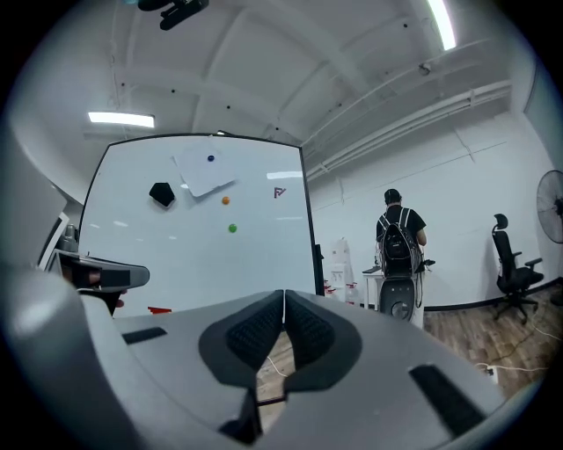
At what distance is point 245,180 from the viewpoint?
58.5 cm

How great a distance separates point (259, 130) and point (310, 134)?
1257mm

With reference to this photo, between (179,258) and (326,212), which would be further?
(326,212)

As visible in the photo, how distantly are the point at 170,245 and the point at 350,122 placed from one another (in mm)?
3415

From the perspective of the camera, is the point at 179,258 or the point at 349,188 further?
the point at 349,188

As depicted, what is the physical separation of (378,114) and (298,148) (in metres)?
2.714

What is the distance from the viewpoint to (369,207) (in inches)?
92.75

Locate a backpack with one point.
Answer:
(400,235)

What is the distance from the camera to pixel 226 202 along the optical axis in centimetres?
53.3

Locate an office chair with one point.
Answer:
[509,264]

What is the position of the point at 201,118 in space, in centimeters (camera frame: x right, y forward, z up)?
(-178.5, 219.5, 233.0)

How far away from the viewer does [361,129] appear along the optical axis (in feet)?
7.343

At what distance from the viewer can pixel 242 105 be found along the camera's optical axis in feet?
7.000

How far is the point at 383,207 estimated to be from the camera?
7.031 ft

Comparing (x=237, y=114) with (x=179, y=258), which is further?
(x=237, y=114)

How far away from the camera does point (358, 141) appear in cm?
199.2

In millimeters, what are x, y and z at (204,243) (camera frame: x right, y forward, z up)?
(-303, 467, -78)

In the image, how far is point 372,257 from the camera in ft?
7.252

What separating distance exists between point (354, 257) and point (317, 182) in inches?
84.71
